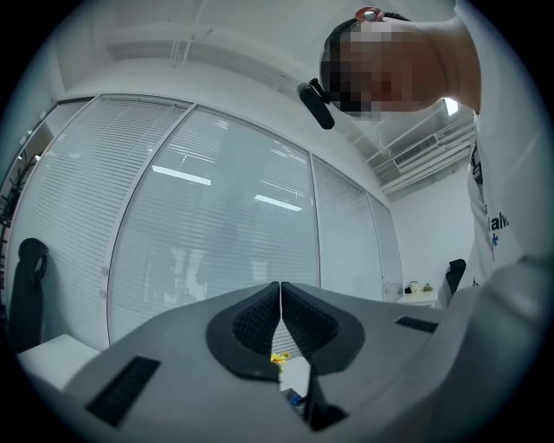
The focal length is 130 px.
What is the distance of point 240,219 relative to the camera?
0.632 metres

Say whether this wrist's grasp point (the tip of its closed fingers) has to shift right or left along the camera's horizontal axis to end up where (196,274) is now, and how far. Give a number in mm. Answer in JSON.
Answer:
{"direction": "left", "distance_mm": 346}

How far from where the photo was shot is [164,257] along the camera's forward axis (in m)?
0.412

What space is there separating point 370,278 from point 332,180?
1023 mm

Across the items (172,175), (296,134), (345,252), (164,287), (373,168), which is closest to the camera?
(164,287)

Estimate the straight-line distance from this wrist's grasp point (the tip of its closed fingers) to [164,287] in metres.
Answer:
0.570

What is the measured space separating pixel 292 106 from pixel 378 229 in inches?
75.91

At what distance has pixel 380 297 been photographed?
1077mm

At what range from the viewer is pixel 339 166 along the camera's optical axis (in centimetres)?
137.9

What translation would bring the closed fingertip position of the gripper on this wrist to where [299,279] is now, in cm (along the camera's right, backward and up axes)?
(10.6, -57.9, -28.3)

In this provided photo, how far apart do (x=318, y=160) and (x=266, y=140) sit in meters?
0.546

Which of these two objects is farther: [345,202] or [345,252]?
[345,202]

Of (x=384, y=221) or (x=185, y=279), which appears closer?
(x=185, y=279)

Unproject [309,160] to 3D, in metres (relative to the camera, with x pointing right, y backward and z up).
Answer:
(0.277, -1.100, 0.528)

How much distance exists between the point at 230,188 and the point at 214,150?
0.265 meters

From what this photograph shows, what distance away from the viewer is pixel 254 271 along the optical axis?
1.929 ft

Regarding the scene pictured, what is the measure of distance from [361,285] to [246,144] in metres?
1.436

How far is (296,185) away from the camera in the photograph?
2.974ft

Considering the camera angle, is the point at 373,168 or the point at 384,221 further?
the point at 373,168

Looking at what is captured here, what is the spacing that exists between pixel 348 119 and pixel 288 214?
2030 millimetres

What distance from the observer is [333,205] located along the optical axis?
3.474ft

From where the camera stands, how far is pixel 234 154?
2.389 ft

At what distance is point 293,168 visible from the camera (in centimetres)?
95.6

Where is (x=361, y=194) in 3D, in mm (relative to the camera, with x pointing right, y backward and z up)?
(1041, -1472, 313)

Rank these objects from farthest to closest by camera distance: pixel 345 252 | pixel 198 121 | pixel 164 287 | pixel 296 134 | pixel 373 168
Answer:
pixel 373 168 > pixel 296 134 > pixel 345 252 > pixel 198 121 > pixel 164 287

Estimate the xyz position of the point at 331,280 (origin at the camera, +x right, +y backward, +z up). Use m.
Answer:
(0.350, -0.791, -0.413)

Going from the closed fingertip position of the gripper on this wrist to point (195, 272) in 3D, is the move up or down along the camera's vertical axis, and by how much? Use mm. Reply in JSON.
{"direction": "down", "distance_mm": 168}
